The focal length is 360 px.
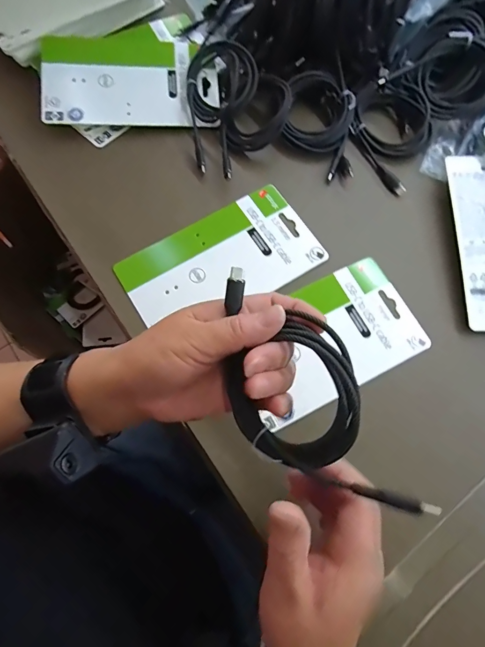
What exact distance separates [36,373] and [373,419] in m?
0.270

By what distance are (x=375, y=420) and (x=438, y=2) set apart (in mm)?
438

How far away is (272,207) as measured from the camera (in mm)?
357

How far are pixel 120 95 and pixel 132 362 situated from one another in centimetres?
31.5

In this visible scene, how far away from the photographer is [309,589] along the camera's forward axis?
18.1 cm

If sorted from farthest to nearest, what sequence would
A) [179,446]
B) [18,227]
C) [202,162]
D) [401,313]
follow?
1. [18,227]
2. [179,446]
3. [202,162]
4. [401,313]

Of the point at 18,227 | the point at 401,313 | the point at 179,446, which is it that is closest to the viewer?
the point at 401,313

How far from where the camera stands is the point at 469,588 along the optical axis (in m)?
0.307

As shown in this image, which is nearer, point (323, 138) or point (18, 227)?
point (323, 138)

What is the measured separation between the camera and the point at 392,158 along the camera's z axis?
0.378m

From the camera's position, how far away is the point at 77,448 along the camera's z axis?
20.6cm

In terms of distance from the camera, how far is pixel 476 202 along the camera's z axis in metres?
0.346

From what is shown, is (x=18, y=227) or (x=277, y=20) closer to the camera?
(x=277, y=20)

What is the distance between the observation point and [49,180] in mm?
380

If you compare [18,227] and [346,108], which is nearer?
[346,108]

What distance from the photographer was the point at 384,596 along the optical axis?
26.2 cm

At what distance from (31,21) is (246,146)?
251mm

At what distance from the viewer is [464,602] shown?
30.5 centimetres

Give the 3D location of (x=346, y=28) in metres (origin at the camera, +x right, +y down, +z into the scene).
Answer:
(0.104, -0.296, 0.360)

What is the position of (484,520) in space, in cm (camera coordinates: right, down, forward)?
(18.8, 15.3, 27.9)

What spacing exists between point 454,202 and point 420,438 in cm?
22.7

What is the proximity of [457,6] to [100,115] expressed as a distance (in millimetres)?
389

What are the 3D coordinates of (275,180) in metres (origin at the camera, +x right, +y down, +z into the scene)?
(0.035, -0.152, 0.381)
